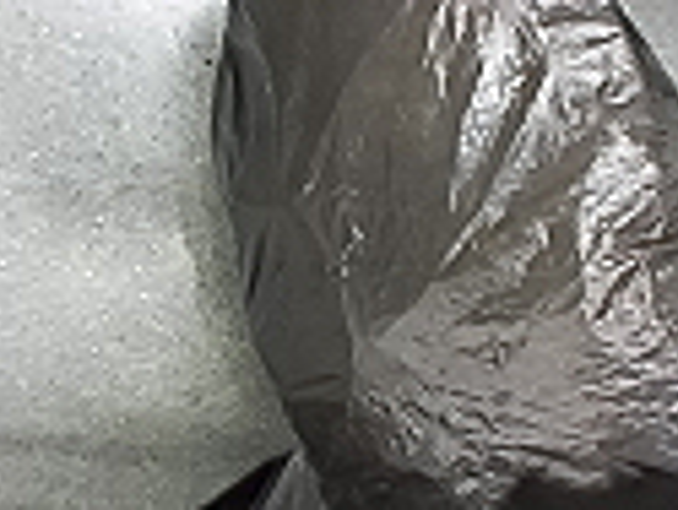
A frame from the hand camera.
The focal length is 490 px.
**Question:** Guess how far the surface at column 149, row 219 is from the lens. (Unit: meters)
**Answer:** 0.295 m

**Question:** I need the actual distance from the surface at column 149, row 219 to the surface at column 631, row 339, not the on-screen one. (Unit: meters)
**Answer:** 0.254 m

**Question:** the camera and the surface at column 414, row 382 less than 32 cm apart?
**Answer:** Yes

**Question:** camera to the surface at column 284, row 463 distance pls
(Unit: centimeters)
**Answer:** 9.8 cm

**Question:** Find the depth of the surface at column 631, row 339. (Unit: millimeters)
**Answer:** 161 mm

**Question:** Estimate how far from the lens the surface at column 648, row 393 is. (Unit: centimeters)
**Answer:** 16.4 cm

